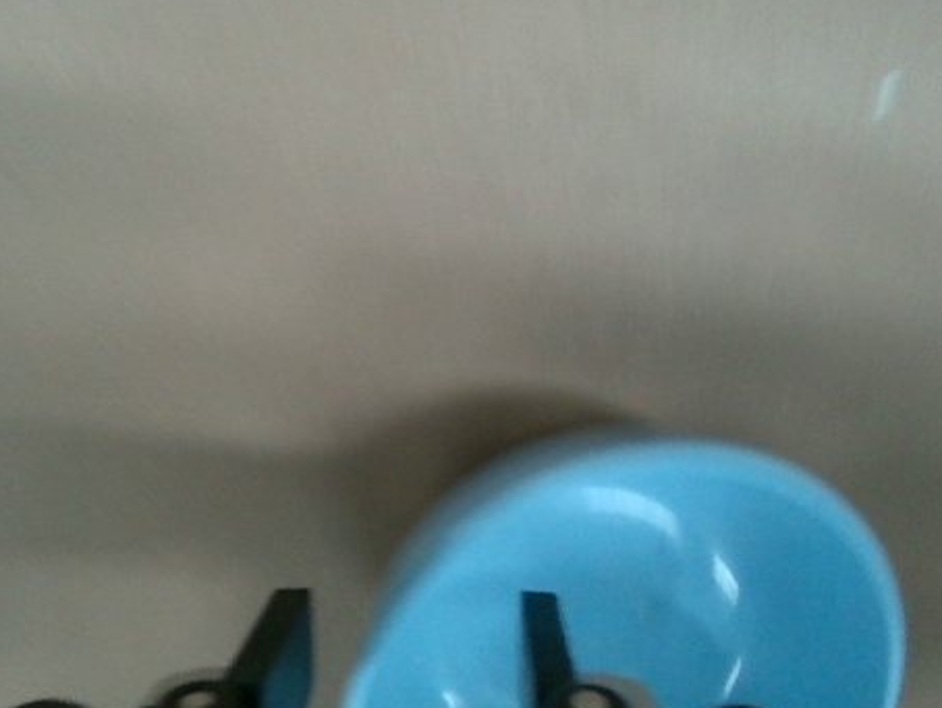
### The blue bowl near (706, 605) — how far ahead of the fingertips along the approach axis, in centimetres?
5.2 cm

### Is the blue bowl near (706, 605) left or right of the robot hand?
right

